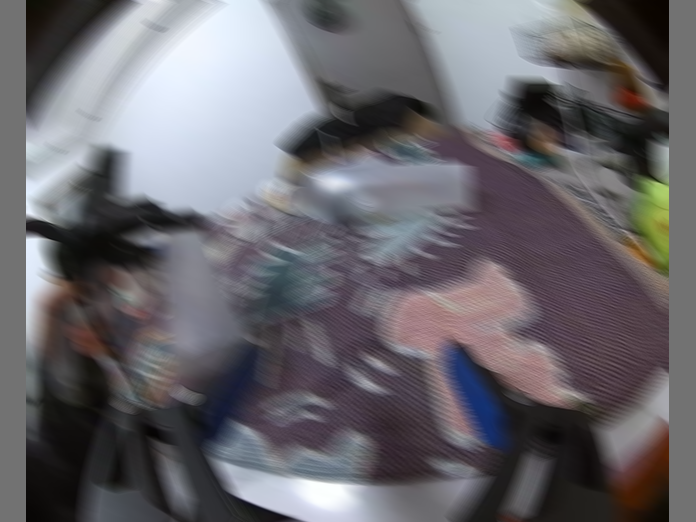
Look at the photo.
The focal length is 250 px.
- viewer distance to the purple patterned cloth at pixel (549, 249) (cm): 17.2
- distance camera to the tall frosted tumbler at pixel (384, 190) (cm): 29.2
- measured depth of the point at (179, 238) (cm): 20.1
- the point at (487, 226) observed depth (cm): 23.1
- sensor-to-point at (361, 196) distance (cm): 30.0
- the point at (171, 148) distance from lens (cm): 153.1
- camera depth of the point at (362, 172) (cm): 29.5
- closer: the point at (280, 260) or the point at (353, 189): point at (353, 189)
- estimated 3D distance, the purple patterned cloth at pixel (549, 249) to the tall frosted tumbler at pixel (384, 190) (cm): 20.1
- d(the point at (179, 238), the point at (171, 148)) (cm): 222.9
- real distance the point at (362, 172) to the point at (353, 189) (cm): 2.6
